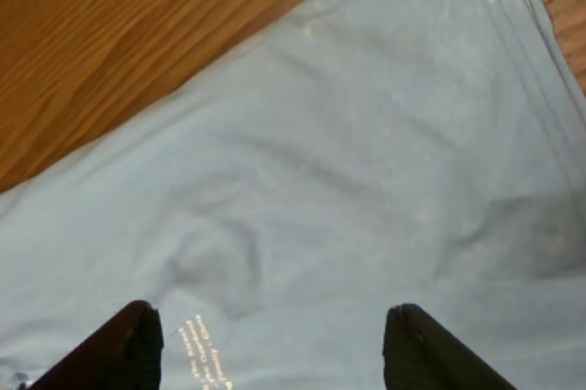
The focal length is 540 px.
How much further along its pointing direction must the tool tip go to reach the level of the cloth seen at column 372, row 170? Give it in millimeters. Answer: Roughly 174 mm
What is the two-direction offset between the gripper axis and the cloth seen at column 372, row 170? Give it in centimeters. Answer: Right by 5.2 cm / down by 6.2 cm
